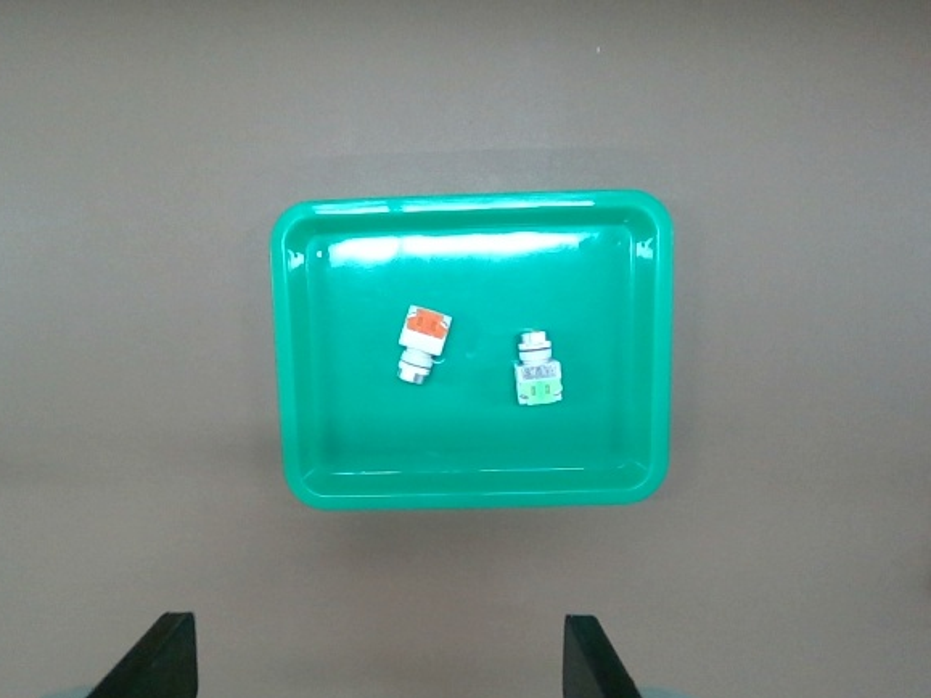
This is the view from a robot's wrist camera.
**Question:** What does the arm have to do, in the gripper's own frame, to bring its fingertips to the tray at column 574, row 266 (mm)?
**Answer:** 142 to the right, then 139 up, then 389 forward

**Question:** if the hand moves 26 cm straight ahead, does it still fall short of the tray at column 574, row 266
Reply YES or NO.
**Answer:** YES

